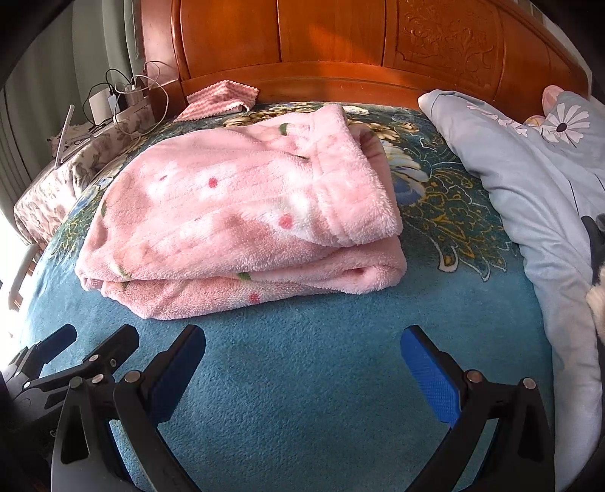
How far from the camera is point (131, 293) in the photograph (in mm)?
159

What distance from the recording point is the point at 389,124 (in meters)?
0.394

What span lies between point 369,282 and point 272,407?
0.108m

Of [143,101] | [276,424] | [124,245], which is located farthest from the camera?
[143,101]

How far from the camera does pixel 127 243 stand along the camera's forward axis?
15.2 cm

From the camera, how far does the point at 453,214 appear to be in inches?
9.21

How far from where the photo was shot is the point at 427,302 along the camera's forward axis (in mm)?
169

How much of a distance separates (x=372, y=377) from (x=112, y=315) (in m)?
0.235

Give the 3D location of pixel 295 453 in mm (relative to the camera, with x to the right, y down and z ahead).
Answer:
(-3, 121, 108)

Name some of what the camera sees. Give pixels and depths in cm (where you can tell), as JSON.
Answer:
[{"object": "pale blue flowered quilt", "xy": [529, 197]}, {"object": "pink fleece garment", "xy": [242, 220], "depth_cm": 13.6}, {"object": "pink zigzag cloth", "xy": [223, 100], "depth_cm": 46.7}, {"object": "carved wooden headboard", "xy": [340, 45]}, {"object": "blue floral bedspread", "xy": [303, 379], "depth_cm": 14.0}]

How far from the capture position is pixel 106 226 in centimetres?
16.3

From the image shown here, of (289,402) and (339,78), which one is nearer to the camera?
(289,402)

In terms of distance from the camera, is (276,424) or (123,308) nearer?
(276,424)

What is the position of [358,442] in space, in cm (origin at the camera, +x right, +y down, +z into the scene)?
(3.7, 11.5, 11.0)

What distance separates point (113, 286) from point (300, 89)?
0.607 metres

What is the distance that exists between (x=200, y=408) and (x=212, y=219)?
12.9 cm

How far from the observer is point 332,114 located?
0.573 ft

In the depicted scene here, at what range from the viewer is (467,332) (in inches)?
5.82
